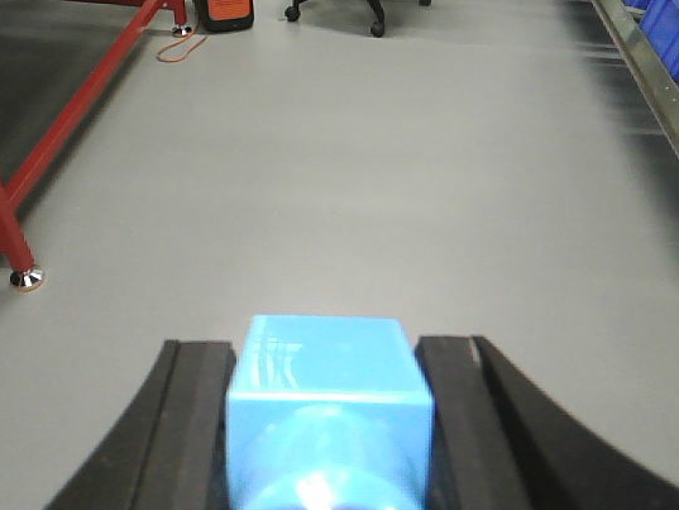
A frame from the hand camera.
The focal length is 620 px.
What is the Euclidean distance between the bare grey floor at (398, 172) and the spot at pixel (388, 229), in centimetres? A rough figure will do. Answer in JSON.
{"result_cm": 25}
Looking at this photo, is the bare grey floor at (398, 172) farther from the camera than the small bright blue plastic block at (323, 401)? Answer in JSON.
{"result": true}
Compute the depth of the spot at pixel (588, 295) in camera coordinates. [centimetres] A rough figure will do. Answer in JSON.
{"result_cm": 161}
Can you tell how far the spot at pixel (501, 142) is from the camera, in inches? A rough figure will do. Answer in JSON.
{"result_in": 80}
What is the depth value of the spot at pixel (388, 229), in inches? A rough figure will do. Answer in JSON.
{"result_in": 68}
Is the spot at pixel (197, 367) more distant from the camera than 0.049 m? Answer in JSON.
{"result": true}
